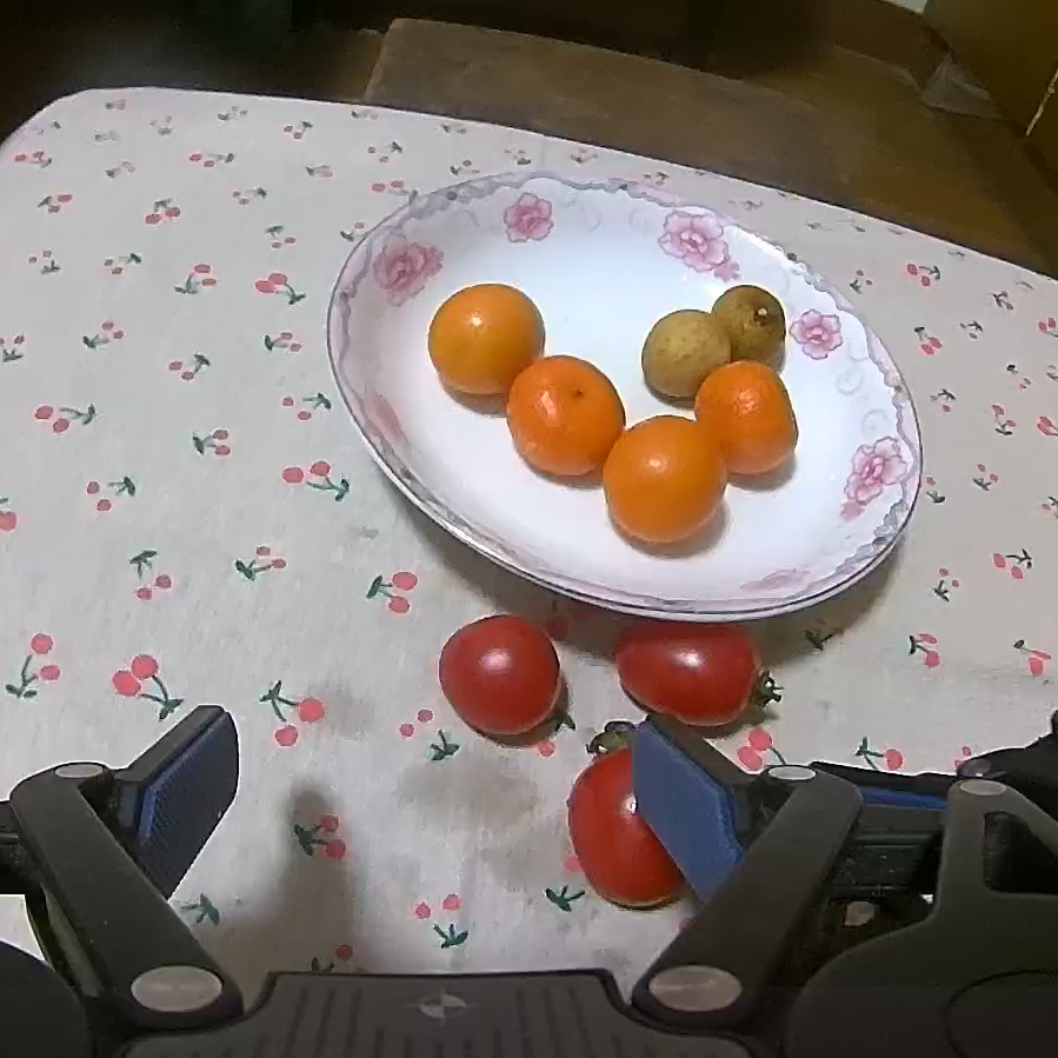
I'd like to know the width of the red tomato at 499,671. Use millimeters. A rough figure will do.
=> 28
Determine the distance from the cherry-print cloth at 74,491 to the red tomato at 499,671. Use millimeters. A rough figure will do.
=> 131
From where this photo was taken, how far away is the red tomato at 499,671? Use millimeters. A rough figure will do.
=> 199
